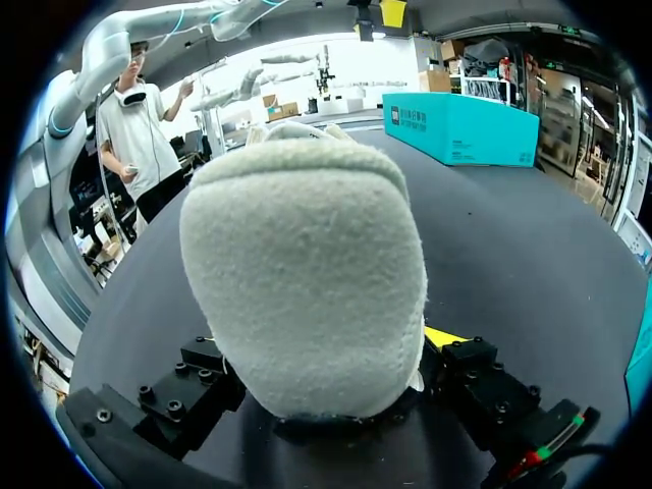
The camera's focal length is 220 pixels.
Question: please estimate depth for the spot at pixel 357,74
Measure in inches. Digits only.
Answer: 111.7

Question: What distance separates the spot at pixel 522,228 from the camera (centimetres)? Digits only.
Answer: 18.4

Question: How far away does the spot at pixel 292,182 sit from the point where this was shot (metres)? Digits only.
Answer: 0.042

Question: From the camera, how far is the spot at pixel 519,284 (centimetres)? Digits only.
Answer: 13.2

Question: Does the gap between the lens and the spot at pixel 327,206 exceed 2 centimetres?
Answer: yep

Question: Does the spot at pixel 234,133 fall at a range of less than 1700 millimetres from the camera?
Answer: nope

